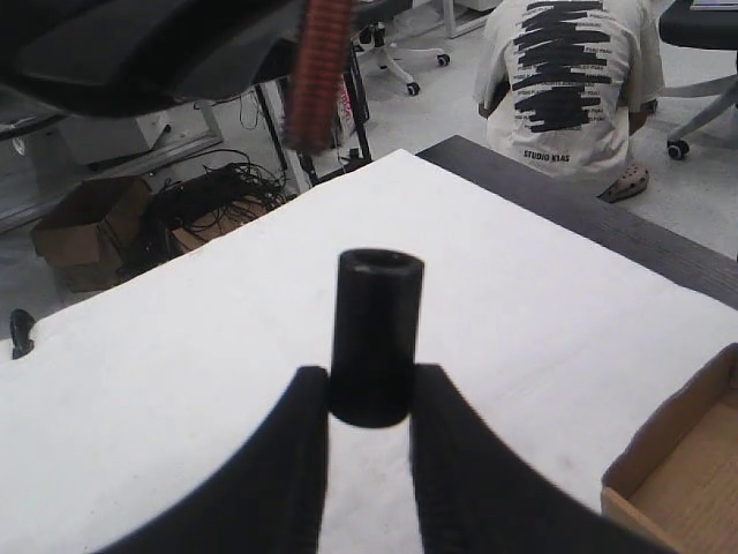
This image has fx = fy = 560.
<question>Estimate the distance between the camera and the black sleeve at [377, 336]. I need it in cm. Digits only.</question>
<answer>11</answer>
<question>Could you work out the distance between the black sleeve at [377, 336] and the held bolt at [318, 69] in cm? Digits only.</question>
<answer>5</answer>
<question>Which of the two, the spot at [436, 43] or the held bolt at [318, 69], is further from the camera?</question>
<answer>spot at [436, 43]</answer>
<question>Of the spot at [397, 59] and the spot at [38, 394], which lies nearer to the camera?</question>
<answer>spot at [38, 394]</answer>
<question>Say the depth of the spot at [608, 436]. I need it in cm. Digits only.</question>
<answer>38</answer>
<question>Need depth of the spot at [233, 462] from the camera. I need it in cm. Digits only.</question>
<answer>8</answer>
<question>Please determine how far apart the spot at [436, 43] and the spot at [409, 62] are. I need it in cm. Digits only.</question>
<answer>29</answer>
